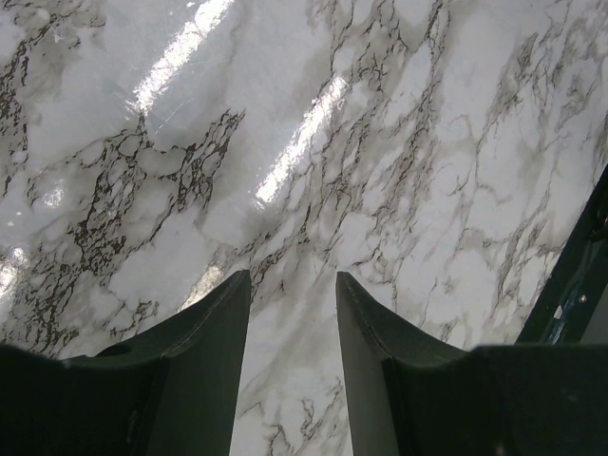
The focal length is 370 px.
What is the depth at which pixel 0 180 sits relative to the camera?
0.563ft

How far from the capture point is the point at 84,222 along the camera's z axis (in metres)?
0.190

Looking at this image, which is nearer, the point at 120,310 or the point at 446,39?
the point at 120,310

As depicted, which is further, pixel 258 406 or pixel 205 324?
pixel 258 406

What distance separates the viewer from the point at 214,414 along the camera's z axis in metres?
0.091

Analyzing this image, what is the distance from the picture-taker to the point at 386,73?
270mm

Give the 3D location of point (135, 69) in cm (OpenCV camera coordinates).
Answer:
(-8.9, -8.5, 19.2)

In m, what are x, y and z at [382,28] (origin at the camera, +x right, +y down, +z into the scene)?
(0.054, -0.145, 0.263)

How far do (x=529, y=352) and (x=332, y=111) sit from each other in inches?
9.39

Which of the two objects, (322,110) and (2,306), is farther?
(322,110)

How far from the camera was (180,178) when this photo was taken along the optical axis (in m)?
0.211

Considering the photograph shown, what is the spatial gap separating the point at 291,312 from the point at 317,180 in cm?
9.2

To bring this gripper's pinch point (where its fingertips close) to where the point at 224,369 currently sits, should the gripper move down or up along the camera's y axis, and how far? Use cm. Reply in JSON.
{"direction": "down", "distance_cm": 1.9}

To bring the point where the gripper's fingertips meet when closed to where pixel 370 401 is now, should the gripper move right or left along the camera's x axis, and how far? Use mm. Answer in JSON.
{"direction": "right", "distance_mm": 18}

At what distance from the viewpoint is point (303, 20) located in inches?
9.17

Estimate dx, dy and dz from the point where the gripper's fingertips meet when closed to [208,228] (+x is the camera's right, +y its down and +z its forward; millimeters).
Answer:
(-52, -21, 73)

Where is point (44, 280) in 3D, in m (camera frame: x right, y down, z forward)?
(-0.132, 0.024, 0.185)

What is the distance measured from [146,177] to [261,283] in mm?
96

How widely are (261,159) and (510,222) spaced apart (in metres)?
0.272

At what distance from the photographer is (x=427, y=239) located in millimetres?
315

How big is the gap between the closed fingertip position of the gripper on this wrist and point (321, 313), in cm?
13.1

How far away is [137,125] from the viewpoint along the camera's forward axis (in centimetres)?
19.6

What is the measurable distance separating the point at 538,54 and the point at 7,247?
444 mm

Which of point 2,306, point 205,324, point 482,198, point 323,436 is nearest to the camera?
point 205,324

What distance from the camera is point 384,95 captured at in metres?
0.272

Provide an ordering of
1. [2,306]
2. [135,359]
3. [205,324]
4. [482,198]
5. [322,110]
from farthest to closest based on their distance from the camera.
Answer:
[482,198]
[322,110]
[2,306]
[205,324]
[135,359]

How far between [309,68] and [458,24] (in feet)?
0.485
